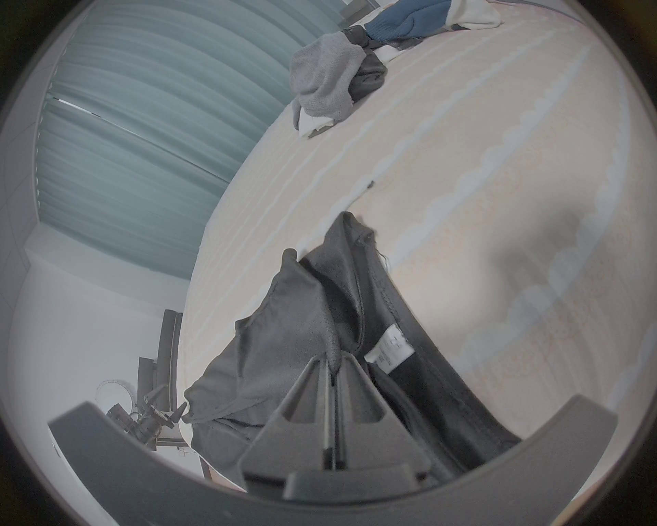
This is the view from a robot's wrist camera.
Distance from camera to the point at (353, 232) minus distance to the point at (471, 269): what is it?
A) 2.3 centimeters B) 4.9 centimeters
B
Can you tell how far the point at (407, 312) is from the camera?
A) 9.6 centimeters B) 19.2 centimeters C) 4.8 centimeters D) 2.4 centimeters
A
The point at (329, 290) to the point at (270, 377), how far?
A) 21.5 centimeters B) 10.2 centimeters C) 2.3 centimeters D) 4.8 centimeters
B
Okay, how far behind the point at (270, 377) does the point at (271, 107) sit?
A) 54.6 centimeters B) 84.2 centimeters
B
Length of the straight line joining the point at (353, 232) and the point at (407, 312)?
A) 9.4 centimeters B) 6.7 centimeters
B
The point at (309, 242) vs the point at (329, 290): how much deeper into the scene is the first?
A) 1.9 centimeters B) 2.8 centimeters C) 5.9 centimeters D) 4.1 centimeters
C
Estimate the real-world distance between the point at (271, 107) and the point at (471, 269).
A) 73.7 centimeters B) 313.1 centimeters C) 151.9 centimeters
C
